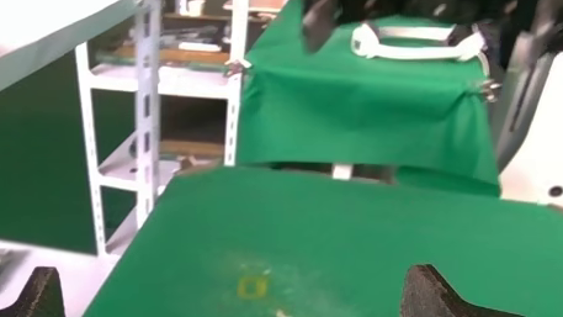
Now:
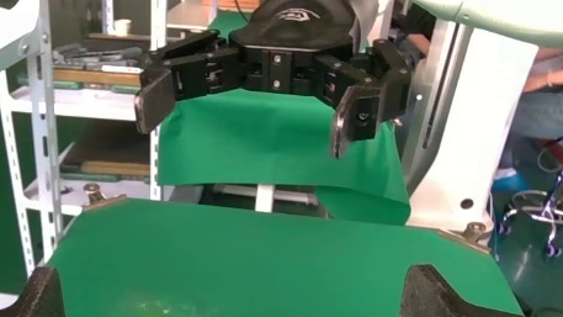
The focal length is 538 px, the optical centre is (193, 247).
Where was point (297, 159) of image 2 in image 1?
[379, 137]
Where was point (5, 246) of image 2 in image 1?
[82, 219]
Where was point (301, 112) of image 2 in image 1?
[386, 88]
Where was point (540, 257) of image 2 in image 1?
out of view
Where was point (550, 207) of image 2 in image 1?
out of view
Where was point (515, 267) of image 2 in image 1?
out of view
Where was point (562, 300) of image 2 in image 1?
out of view
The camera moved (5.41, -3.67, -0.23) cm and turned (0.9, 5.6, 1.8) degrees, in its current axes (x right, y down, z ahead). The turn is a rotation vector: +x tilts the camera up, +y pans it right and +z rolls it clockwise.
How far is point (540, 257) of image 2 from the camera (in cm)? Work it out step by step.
Match in image 1: out of view, so can't triangulate
Depth ≈ 217.2 cm
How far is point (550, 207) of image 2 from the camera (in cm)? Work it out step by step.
Match in image 1: out of view, so can't triangulate
Depth ≈ 223.2 cm
